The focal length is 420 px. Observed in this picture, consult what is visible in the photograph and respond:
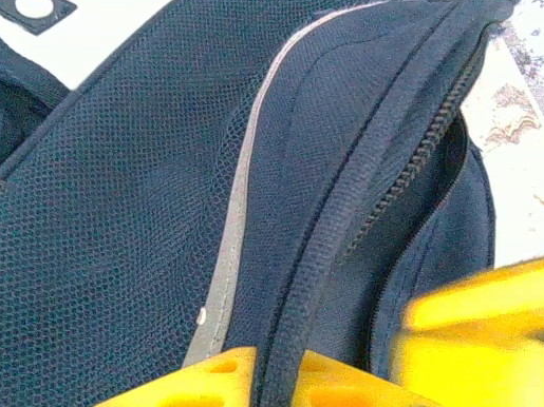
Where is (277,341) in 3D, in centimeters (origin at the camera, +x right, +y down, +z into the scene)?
(0.1, 2.1, 6.2)

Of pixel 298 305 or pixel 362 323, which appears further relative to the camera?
pixel 362 323

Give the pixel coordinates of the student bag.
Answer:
[105,234]

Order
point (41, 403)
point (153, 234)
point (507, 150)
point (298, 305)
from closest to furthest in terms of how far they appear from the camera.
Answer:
point (298, 305)
point (41, 403)
point (153, 234)
point (507, 150)

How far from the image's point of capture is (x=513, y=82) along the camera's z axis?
17.81 inches

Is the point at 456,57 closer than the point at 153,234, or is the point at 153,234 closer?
the point at 456,57

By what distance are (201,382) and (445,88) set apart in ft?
0.225

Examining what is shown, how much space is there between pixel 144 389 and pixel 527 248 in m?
0.412

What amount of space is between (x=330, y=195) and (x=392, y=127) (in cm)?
1.6

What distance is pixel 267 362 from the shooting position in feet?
0.202

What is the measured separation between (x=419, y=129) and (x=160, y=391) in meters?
0.065

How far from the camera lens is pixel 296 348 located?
0.205ft

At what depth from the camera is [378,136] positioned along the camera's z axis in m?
0.068

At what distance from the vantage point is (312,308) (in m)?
0.062

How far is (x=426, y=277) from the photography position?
7.45 inches

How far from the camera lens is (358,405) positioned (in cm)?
7.0

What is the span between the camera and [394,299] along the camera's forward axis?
178mm

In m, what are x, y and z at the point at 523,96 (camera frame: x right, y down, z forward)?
(0.269, -0.115, 0.451)
